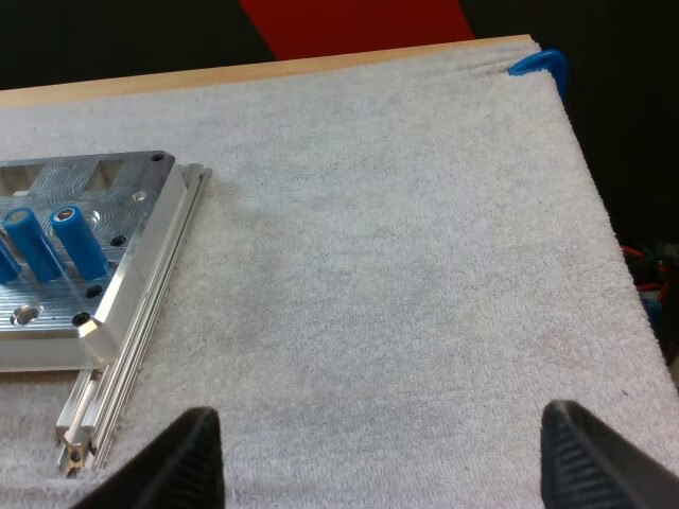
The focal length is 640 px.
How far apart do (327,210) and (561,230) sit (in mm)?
179

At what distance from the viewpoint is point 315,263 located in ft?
1.559

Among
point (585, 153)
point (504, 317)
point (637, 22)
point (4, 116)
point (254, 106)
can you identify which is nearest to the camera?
point (504, 317)

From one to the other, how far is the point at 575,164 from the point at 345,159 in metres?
0.190

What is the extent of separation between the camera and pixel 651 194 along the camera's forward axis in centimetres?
119.3

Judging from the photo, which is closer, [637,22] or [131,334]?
[131,334]

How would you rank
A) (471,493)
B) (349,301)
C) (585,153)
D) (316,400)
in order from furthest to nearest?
(585,153) → (349,301) → (316,400) → (471,493)

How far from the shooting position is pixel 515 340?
1.320 feet

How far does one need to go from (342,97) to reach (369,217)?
0.191 meters

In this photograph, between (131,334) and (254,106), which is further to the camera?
(254,106)

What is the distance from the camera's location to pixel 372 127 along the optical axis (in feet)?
1.957

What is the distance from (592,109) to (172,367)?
0.895 m

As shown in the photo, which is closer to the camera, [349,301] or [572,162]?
[349,301]

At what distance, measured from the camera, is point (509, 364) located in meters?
0.391

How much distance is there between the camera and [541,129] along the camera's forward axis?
0.560 metres

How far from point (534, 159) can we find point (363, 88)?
203 mm

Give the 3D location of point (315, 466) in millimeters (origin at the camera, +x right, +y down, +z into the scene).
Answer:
(-18, 112, 359)

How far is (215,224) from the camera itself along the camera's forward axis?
0.523 m

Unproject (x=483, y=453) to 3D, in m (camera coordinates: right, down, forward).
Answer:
(0.074, 0.102, 0.352)

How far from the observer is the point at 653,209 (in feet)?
3.995

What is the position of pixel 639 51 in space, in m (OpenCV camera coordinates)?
(0.448, -0.328, 1.000)

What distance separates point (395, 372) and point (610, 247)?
7.05 inches

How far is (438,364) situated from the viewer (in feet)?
1.303
